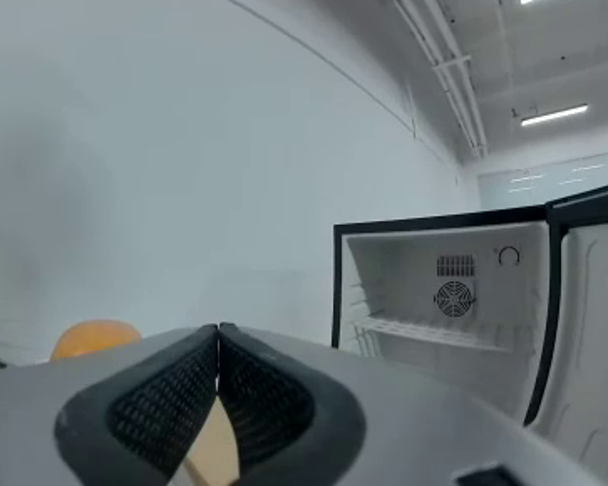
Q1. Check whether the camera can see a fridge.
A1. Yes.

Q2. Order point <381, 171> and point <407, 129> by distance to the camera: which is closest?
A2. Point <381, 171>.

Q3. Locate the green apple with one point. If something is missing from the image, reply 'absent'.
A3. absent

